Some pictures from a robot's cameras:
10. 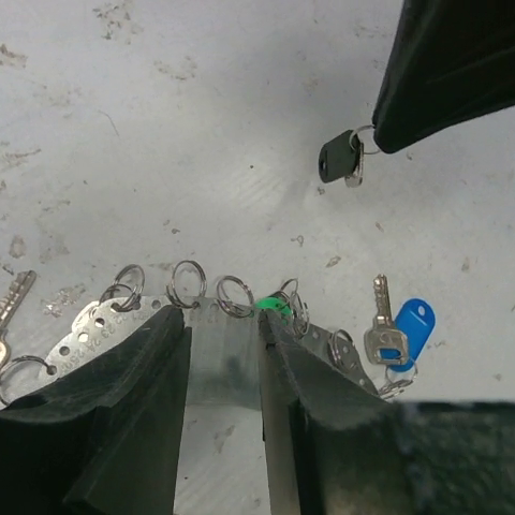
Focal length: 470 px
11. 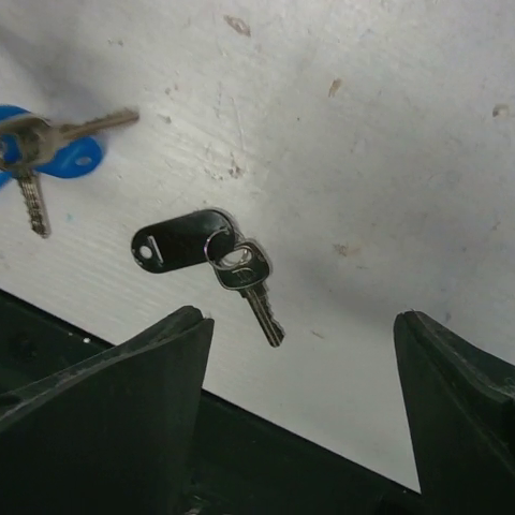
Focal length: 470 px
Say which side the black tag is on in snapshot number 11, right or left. Left.
